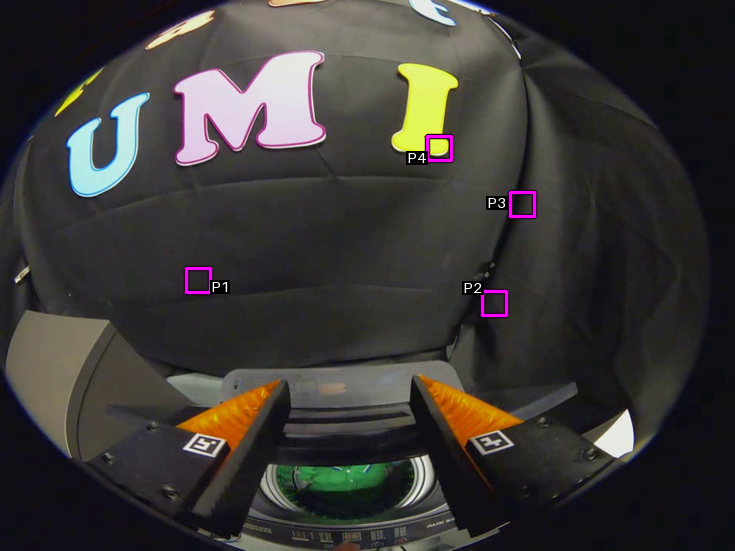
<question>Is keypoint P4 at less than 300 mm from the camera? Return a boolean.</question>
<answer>False</answer>
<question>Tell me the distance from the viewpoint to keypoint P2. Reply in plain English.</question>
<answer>I'd say 804 mm.</answer>
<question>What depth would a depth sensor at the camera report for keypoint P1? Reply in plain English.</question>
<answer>Depth: 574 mm.</answer>
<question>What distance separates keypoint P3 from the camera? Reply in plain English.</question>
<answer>Maybe 633 mm.</answer>
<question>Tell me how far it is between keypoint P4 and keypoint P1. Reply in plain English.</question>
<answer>It comes to 751 mm.</answer>
